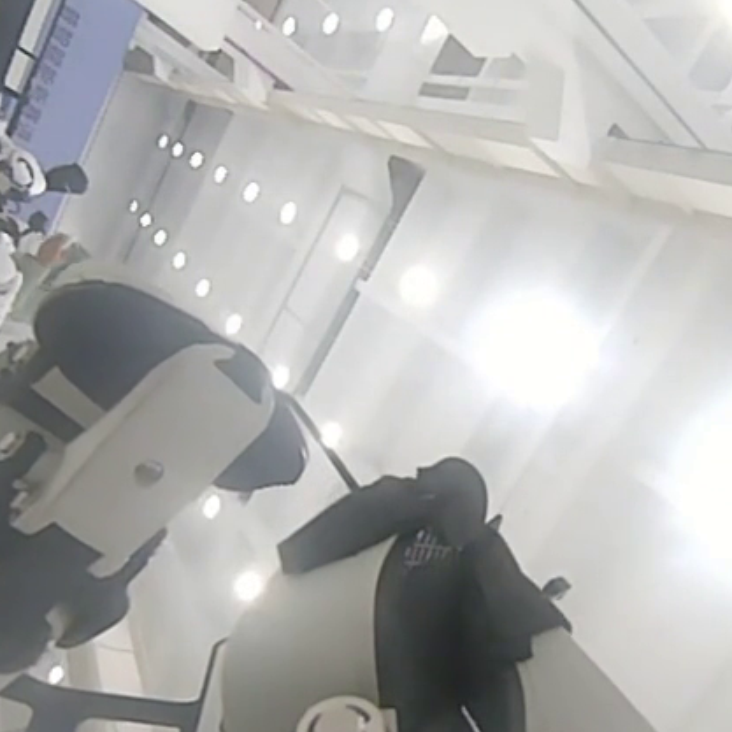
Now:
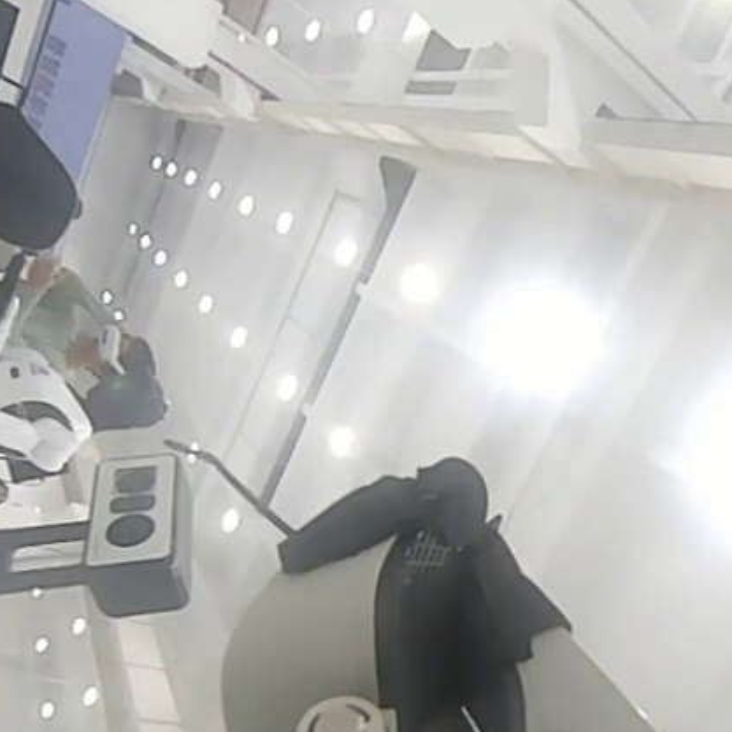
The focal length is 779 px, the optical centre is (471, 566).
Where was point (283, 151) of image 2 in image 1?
[292, 142]
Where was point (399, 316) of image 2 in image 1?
[396, 316]
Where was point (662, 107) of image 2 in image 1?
[673, 131]
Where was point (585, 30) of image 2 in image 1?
[603, 49]
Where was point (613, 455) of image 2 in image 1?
[601, 470]
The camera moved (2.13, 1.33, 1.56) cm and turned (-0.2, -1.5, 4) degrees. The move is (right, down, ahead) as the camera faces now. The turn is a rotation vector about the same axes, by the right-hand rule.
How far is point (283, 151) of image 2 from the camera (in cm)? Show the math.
In image 1: (292, 142)
Lens distortion: small
Corrected for the turn = (292, 142) rotated by (0.2, 1.5, -4) degrees = (284, 154)
Parallax in y = 154 - 151 = 3 px, too small to triangulate
Depth: about 720.7 cm
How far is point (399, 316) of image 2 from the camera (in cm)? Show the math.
In image 1: (396, 316)
Lens distortion: small
Corrected for the turn = (396, 316) rotated by (0.2, 1.5, -4) degrees = (399, 319)
Parallax in y = 319 - 316 = 3 px, too small to triangulate
Depth: about 654.8 cm
